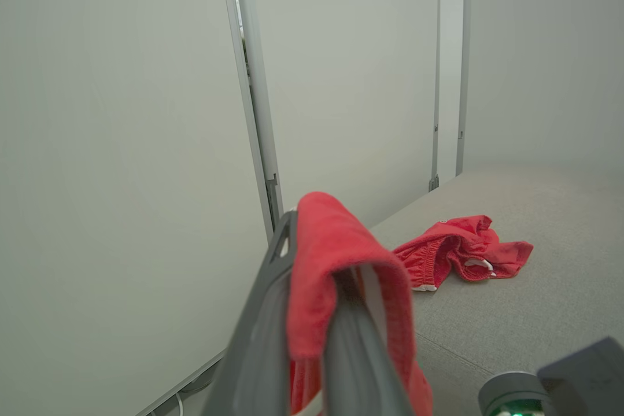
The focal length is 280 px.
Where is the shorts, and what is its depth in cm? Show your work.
Pixel: (462, 255)
Edge pixels: (457, 218), (469, 281)
Apparent size = √((469 − 457)² + (281 − 218)²) = 64 px
Real size ≈ 11.2 cm
Depth = focal length × real size ÷ apparent size = 280 × 11.2 ÷ 64 = 49.0 cm
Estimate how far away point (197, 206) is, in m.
0.65
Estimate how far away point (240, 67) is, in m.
0.66
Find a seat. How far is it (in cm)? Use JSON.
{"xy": [566, 278], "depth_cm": 44.9}
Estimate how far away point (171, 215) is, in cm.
60.7
